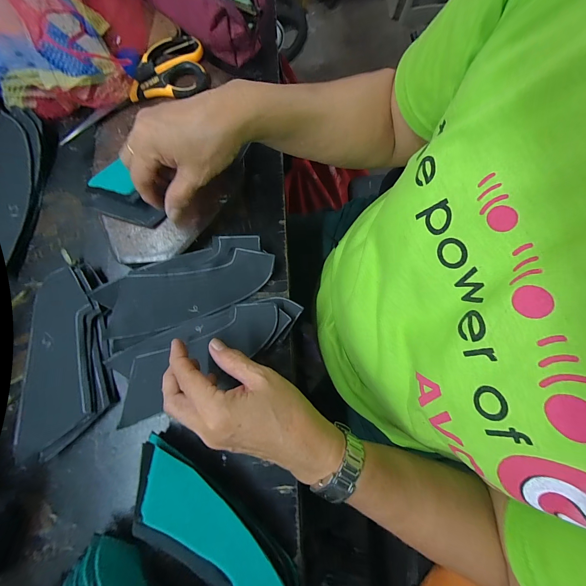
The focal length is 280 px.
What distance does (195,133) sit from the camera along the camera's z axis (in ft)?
0.74

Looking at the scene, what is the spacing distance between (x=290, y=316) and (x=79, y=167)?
32.4cm

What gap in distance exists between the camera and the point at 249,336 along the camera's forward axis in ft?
1.01

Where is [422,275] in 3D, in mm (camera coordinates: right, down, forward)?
(94, -13, 205)

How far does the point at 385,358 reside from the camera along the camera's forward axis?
0.26 metres

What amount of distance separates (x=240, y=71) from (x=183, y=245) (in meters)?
0.26

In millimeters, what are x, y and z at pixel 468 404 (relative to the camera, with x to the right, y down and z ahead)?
(113, 72, 181)

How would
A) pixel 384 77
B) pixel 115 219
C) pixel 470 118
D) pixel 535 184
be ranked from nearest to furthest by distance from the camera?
pixel 535 184 < pixel 470 118 < pixel 384 77 < pixel 115 219

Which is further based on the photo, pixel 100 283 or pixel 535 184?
pixel 100 283

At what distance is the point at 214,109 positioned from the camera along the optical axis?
0.735ft

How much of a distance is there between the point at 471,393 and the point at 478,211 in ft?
0.37

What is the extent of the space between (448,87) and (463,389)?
0.21 meters

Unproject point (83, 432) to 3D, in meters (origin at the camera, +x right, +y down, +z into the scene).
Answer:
(-0.216, 0.144, 0.288)

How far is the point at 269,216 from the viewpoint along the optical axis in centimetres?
34.7

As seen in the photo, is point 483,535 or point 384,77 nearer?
point 483,535

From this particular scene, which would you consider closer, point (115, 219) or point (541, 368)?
point (541, 368)

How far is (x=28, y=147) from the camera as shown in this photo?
0.34 metres

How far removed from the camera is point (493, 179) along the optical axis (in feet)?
0.53

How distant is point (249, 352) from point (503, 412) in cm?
22.1

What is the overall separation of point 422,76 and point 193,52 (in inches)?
11.25

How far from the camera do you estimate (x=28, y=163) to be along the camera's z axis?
33.9cm

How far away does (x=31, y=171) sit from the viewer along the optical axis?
33.9 cm

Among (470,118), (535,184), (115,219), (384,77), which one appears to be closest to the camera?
(535,184)
